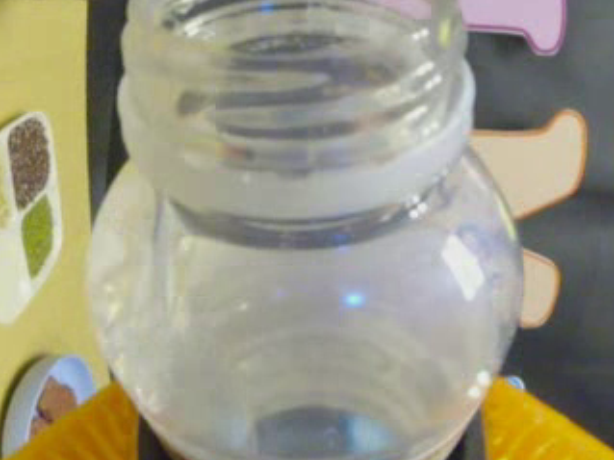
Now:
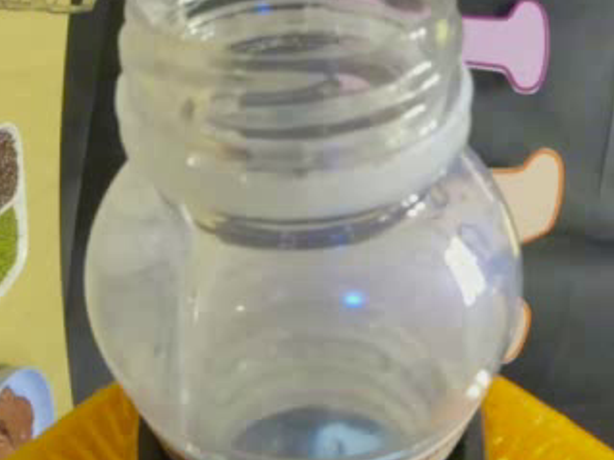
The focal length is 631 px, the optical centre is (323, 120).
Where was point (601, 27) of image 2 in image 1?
out of view
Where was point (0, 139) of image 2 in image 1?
[31, 128]
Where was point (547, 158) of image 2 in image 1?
[569, 119]
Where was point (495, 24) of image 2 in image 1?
out of view
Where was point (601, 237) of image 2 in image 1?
out of view
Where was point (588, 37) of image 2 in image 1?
out of view
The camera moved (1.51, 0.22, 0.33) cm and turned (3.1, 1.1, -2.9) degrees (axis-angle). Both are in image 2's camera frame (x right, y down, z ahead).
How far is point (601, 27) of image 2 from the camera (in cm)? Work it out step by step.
Same point in image 1: out of view, so can't triangulate
Depth by eye ≈ 80.6 cm
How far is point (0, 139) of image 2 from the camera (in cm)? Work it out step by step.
Same point in image 1: (31, 128)
Lens distortion: too large to triangulate
Depth by eye ≈ 44.1 cm
